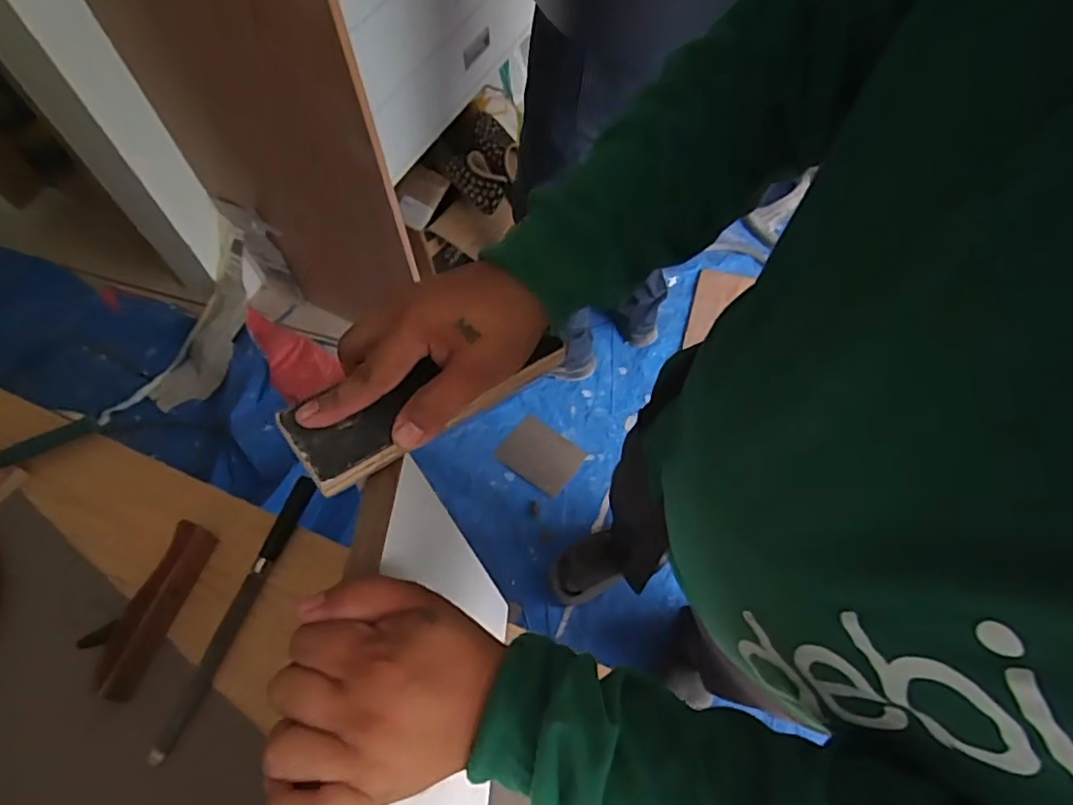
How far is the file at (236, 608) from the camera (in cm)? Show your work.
Opposite edges: (310, 480), (155, 766)
Physical size ≈ 38.2 cm
Size in the image = √((310 - 155)² + (766 - 480)²) = 325 px
Focal length ≈ 610 px
Depth = focal length × physical size / size in the image = 610 × 38.2 / 325 = 71.7 cm
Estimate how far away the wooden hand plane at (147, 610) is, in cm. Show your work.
Opposite edges: (190, 520), (94, 691)
Physical size ≈ 22.5 cm
Size in the image = √((190 - 94)² + (691 - 520)²) = 196 px
Depth = focal length × physical size / size in the image = 610 × 22.5 / 196 = 70.0 cm
